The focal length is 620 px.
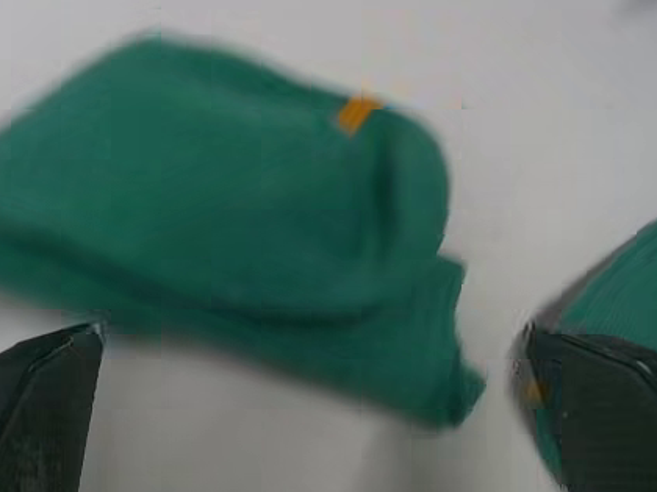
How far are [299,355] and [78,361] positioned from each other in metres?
0.043

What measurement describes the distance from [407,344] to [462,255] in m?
0.035

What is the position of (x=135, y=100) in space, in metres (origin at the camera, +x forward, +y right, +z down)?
(0.142, -0.045, -0.034)

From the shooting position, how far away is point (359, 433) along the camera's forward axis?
0.404 ft

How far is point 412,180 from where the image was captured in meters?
0.143

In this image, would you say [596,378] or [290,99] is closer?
[596,378]

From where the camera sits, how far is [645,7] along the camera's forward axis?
238 millimetres

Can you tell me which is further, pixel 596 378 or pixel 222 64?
pixel 222 64

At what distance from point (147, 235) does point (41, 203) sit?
2.2 cm

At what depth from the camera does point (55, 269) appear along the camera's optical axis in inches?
4.39

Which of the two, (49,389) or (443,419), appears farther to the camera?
(443,419)

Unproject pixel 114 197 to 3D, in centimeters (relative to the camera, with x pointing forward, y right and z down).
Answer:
(12.1, -4.3, -1.0)

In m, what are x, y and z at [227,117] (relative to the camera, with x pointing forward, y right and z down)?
(0.143, -0.024, -0.030)

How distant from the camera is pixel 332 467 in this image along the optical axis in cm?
11.8

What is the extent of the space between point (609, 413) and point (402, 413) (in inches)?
2.04

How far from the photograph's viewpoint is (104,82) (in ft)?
0.474

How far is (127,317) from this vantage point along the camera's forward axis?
0.112m

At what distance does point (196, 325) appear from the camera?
0.372 feet

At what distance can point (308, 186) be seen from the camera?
13.3 cm

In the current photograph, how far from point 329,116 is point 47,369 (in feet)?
0.329

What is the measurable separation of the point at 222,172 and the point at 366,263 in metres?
0.036
